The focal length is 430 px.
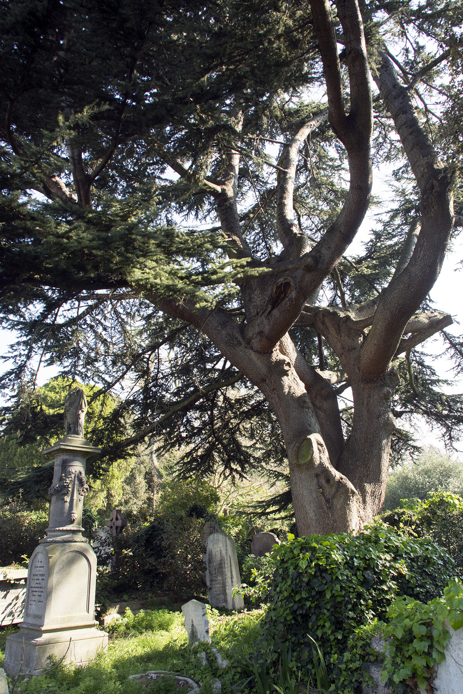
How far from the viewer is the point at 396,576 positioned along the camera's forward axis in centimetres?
397

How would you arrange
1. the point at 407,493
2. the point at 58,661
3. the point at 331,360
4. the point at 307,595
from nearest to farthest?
the point at 307,595
the point at 58,661
the point at 331,360
the point at 407,493

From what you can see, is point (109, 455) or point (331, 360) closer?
point (109, 455)

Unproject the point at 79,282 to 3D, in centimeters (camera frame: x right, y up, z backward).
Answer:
(-189, 80, -529)

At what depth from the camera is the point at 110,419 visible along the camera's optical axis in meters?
8.35

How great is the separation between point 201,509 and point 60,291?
6669 mm

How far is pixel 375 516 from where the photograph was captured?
5.88 meters

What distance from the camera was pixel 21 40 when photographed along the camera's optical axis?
4.44 m

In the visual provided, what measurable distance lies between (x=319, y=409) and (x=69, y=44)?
622 centimetres

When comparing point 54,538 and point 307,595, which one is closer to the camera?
point 307,595

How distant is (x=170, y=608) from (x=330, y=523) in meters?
3.88

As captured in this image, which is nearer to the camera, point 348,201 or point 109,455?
point 348,201

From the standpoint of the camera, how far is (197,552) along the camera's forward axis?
8398mm

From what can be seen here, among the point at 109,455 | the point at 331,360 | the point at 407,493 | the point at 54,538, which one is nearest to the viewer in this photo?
the point at 54,538

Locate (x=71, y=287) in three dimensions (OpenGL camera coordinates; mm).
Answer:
(-2004, 737, -5320)

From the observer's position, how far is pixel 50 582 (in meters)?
5.15

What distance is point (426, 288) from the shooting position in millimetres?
5910

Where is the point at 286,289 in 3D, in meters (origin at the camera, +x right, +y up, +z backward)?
(0.80, 0.85, -6.27)

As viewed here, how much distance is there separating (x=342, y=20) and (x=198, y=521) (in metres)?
8.69

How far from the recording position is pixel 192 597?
810 cm

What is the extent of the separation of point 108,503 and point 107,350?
2016cm

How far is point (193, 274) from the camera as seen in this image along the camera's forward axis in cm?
538

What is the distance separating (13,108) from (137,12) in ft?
6.04
